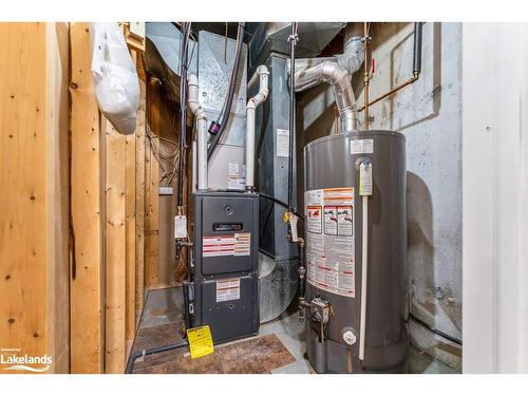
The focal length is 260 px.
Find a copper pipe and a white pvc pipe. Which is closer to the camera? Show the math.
Copper pipe: at (365, 75), depth ≈ 137.0 cm
White pvc pipe: at (363, 276), depth ≈ 109.7 cm
Comparison: 109.7 < 137.0
Closer to the camera: white pvc pipe
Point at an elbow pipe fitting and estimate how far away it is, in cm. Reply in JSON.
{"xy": [336, 79], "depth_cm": 151.6}
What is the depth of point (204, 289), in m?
1.436
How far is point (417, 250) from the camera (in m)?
1.411
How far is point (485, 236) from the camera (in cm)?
67.6
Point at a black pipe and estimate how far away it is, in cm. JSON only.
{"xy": [293, 117], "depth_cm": 154.9}
